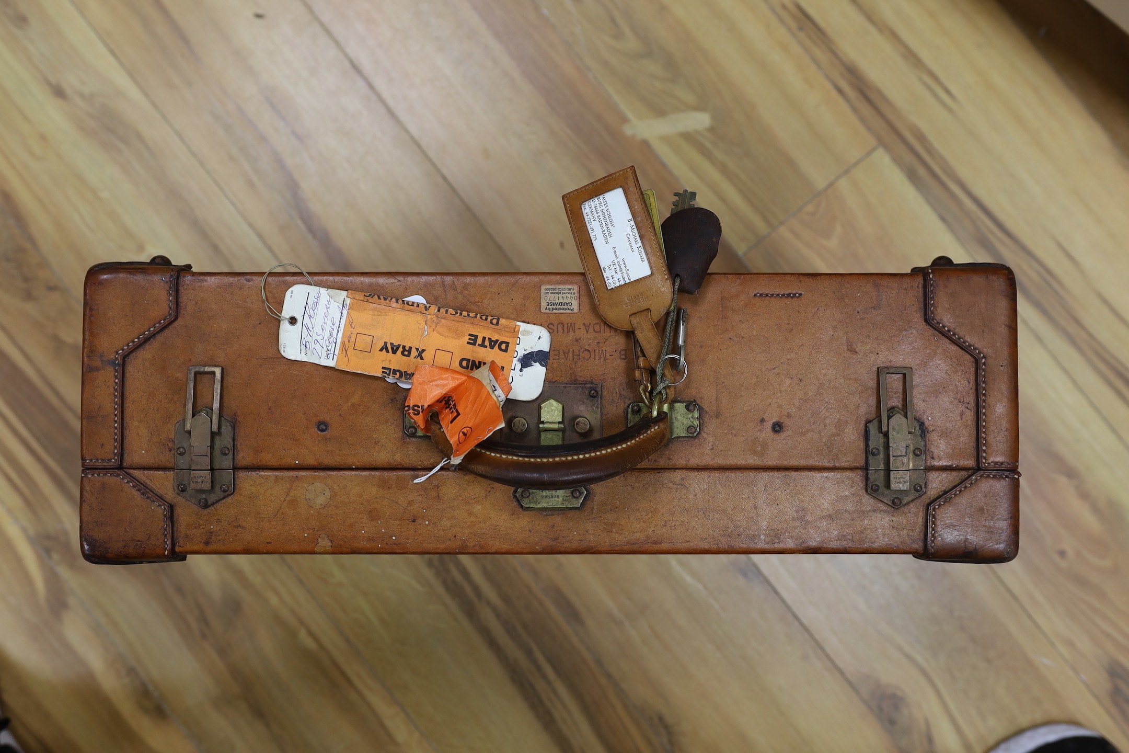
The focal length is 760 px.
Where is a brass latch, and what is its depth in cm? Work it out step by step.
Pixel: (203, 447)
Endpoints: (203, 507), (205, 366)
Apparent size = sqrt((205 - 203)**2 + (507 - 366)**2) = 141 px
Real size ~ 9.1 cm
Depth = focal length * real size / apparent size = 760 * 9.1 / 141 = 49.0 cm
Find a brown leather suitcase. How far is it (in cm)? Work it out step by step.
Pixel: (691, 494)
Endpoints: (88, 427), (1016, 420)
Apparent size = sqrt((1016 - 88)**2 + (427 - 420)**2) = 928 px
Real size ~ 60.2 cm
Depth = focal length * real size / apparent size = 760 * 60.2 / 928 = 49.3 cm
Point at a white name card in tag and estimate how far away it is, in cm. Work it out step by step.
Pixel: (615, 238)
Endpoints: (601, 194), (629, 281)
Apparent size = sqrt((629 - 601)**2 + (281 - 194)**2) = 91 px
Real size ~ 5.7 cm
Depth = focal length * real size / apparent size = 760 * 5.7 / 91 = 47.6 cm
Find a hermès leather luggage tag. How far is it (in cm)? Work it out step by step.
Pixel: (621, 257)
Endpoints: (598, 180), (655, 363)
Apparent size = sqrt((655 - 598)**2 + (363 - 180)**2) = 192 px
Real size ~ 12.0 cm
Depth = focal length * real size / apparent size = 760 * 12.0 / 192 = 47.5 cm
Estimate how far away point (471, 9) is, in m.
0.662
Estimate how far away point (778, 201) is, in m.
0.659
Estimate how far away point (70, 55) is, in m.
0.660
